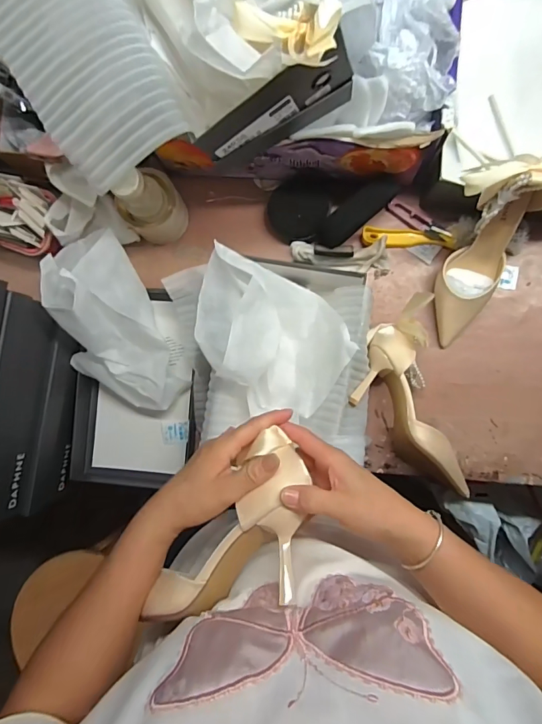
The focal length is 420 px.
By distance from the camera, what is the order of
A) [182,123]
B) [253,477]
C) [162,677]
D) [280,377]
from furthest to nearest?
[280,377]
[182,123]
[253,477]
[162,677]

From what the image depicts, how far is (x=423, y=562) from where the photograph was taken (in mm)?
377

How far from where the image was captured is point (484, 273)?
0.603 m

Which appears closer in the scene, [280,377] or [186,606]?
[186,606]

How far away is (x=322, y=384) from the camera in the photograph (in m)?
0.572

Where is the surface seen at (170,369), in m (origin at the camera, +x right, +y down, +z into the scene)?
(-0.159, 0.012, 0.667)

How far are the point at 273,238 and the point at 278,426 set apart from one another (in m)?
0.348

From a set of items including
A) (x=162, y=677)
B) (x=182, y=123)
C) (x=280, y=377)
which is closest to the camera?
(x=162, y=677)

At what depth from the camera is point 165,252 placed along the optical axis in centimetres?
69.0

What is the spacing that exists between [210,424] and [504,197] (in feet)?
1.493

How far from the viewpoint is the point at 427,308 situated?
2.063ft

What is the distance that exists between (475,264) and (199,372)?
428 mm

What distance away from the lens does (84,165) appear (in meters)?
0.490

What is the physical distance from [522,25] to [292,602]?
77.0 centimetres

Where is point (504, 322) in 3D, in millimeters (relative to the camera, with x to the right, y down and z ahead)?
(345, -59, 625)

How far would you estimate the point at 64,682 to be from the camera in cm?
33.6

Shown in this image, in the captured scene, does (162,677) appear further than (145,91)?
No

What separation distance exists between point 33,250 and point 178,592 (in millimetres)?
543

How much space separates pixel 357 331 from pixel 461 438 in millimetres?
240

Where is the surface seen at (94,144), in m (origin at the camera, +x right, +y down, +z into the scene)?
(-0.199, -0.246, 0.480)

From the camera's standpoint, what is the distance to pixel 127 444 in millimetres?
714

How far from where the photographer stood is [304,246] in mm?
635

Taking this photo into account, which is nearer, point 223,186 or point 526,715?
point 526,715
